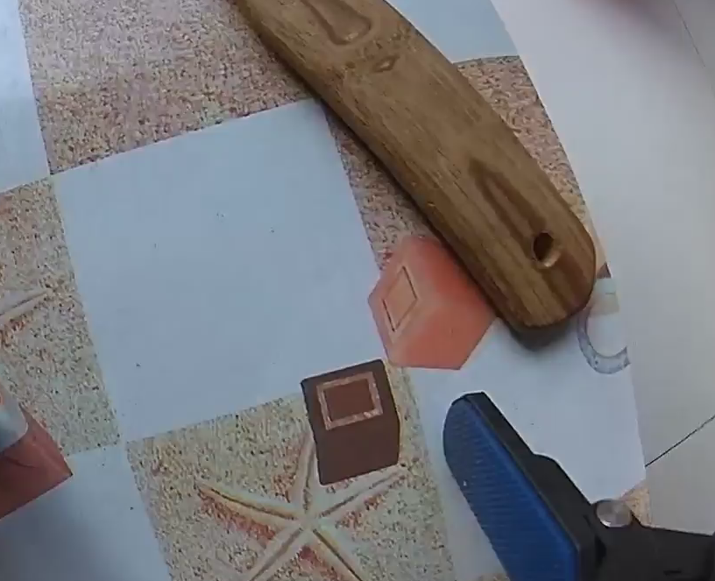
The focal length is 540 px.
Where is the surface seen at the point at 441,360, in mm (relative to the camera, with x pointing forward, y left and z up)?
(143, -23, -19)

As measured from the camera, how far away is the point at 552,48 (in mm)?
242

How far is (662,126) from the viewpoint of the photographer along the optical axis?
0.258 meters

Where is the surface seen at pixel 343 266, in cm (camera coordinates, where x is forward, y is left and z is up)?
(14.0, 0.4, 0.6)

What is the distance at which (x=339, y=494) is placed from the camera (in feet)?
0.437

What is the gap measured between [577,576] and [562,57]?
0.808 feet

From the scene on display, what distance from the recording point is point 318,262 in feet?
0.456

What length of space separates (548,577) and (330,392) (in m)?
0.076

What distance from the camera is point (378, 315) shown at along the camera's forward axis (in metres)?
0.141

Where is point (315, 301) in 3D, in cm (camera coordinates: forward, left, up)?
(13.7, 1.1, -0.3)

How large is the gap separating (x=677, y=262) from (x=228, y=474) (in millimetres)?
235

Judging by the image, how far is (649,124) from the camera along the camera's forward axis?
25.6 centimetres

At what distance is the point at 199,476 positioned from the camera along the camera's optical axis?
12.6 centimetres

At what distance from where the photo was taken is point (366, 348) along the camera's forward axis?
139mm

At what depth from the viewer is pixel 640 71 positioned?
26.3 centimetres
